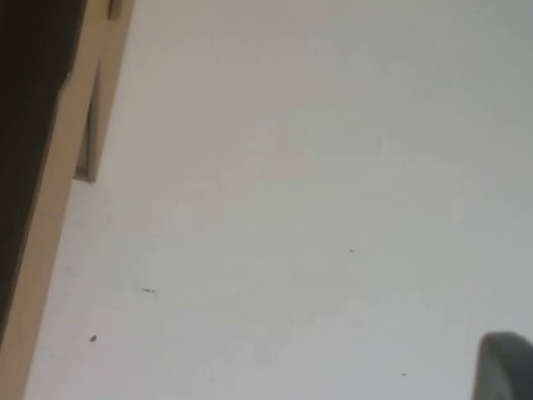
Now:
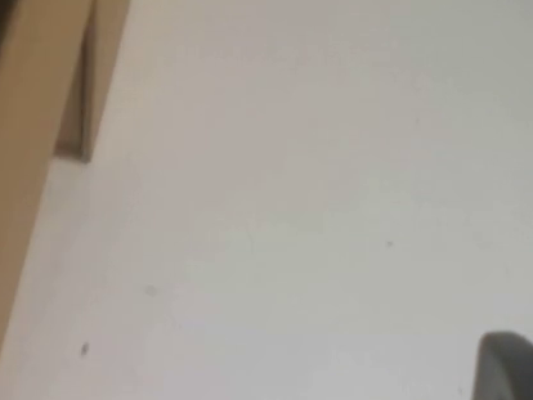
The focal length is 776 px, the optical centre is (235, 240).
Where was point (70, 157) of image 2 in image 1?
[78, 176]
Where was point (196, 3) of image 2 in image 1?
[186, 32]
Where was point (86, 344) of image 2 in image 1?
[95, 335]
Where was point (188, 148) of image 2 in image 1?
[179, 166]
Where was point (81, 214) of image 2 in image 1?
[89, 225]
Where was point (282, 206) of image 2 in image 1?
[258, 217]
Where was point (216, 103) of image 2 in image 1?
[203, 125]
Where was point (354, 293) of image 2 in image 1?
[317, 292]
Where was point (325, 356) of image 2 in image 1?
[291, 345]
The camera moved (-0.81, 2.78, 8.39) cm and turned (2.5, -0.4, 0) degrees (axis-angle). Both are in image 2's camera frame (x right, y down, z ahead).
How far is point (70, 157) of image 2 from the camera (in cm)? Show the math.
In image 1: (78, 176)
Lens distortion: small
Without the rotation = (78, 176) rotated by (-2.5, 0.4, 0) degrees = (84, 210)
Parallax in y = 210 - 157 = 53 px
Pixels from centre = 210 - 240 = -30 px
Depth = (focal length * move down - pixels from centre * move ahead) / parallax = (776 * 2.78 - (-30) * 8.39) / 53 = (2157.28 - (-251.7)) / 53 = 2408.98 / 53 = 45.5 cm
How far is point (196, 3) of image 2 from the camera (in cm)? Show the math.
In image 1: (186, 32)
Lens distortion: small
Without the rotation = (186, 32) rotated by (-2.5, 0.4, 0) degrees = (192, 68)
Parallax in y = 68 - 3 = 65 px
Pixels from centre = 68 - 240 = -172 px
Depth = (focal length * move down - pixels from centre * move ahead) / parallax = (776 * 2.78 - (-172) * 8.39) / 65 = (2157.28 - (-1443.08)) / 65 = 3600.36 / 65 = 55.4 cm
